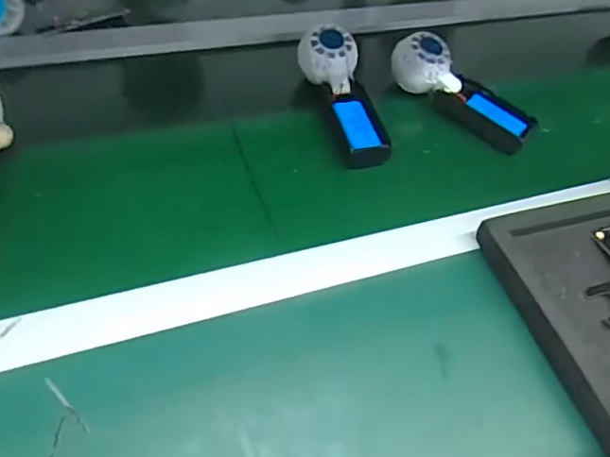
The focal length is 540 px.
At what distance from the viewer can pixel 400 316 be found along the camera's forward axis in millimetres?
422

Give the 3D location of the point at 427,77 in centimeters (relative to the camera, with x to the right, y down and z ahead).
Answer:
(13.1, -16.1, 57.6)

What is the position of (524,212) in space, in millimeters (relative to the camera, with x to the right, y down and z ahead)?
(195, -14, 481)

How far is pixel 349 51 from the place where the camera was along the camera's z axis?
0.572 meters

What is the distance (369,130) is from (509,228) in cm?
16.6

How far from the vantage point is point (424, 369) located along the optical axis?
0.402 meters

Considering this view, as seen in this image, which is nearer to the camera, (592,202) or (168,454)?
(168,454)

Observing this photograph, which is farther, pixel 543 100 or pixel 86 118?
pixel 86 118

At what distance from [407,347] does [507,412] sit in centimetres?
8.4

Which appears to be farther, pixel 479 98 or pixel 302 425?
pixel 479 98

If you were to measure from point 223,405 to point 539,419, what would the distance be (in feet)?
0.746

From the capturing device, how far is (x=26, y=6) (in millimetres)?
583

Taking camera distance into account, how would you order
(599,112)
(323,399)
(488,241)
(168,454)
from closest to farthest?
(168,454) → (323,399) → (488,241) → (599,112)

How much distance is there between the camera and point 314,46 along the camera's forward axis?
562mm

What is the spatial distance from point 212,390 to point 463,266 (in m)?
0.233

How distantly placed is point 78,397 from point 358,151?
318 mm

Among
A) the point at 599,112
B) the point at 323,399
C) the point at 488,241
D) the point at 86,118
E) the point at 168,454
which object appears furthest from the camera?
the point at 86,118

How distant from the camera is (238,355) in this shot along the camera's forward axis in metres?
0.396

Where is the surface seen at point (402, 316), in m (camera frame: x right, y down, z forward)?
(0.076, 0.069, 0.423)

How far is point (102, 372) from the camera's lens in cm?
37.1

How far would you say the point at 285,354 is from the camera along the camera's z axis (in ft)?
1.315

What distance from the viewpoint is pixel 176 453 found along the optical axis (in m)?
0.351

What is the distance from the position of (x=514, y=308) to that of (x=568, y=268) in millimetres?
69
